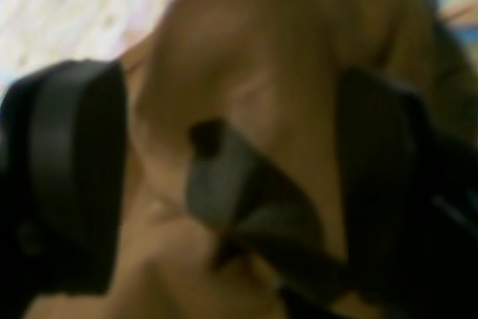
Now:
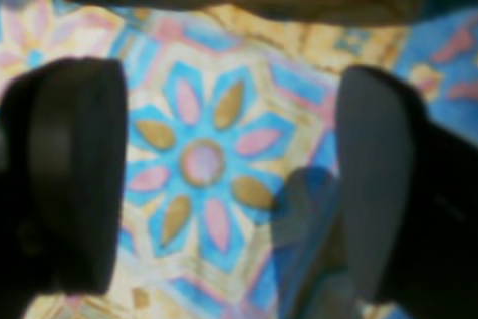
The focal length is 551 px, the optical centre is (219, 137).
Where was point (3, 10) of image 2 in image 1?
hidden
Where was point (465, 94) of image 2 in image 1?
out of view
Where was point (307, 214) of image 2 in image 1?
out of view
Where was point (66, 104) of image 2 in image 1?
on the gripper
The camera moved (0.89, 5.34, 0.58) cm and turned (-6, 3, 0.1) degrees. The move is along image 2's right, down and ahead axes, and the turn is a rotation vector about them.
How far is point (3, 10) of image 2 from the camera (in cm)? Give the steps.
Match in image 1: hidden, so can't triangulate
Estimated depth ≈ 23.1 cm
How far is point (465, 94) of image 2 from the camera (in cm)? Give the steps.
Match in image 1: out of view, so can't triangulate
Estimated depth ≈ 16.6 cm
